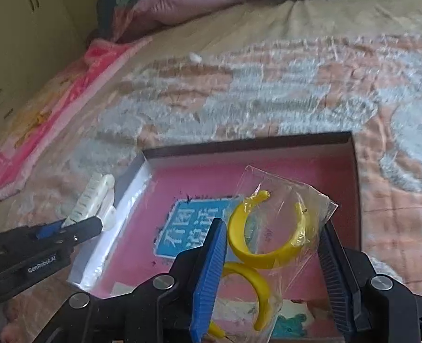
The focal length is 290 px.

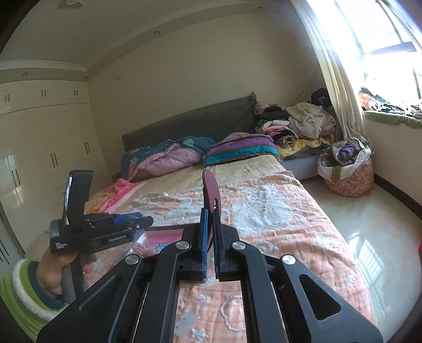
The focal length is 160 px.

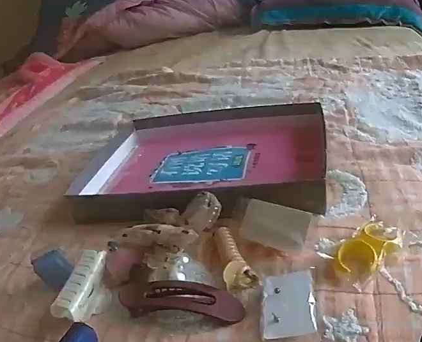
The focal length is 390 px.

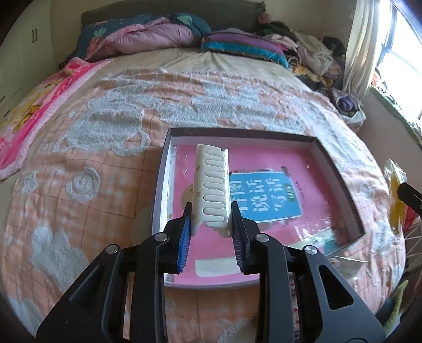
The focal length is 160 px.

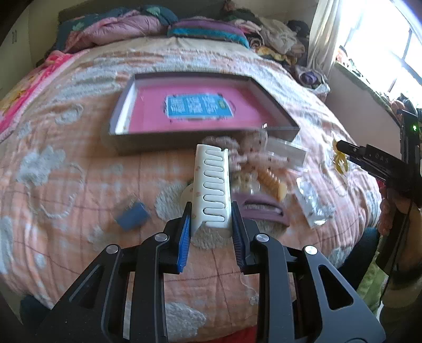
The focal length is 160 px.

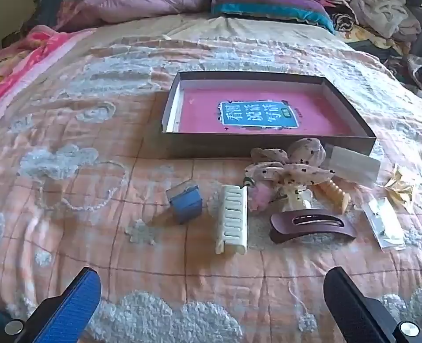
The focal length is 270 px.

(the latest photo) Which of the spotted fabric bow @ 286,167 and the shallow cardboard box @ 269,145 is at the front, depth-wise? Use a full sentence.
For the spotted fabric bow @ 286,167 versus the shallow cardboard box @ 269,145, closer to the camera is the spotted fabric bow.
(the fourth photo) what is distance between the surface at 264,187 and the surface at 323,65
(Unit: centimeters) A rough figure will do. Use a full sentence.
As the crow flies, the surface at 264,187 to the surface at 323,65 is 163 cm.
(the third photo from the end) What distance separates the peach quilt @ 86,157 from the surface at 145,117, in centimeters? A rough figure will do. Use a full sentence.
The direct distance between the peach quilt @ 86,157 and the surface at 145,117 works out to 15 cm.
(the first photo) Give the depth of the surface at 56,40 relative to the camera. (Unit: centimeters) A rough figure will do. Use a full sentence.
The camera depth at the surface at 56,40 is 233 cm.
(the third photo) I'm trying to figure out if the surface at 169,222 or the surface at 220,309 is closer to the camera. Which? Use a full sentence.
Of the surface at 220,309 and the surface at 169,222, the one nearer the lens is the surface at 220,309.
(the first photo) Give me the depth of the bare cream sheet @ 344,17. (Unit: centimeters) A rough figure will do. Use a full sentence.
The depth of the bare cream sheet @ 344,17 is 66 cm.
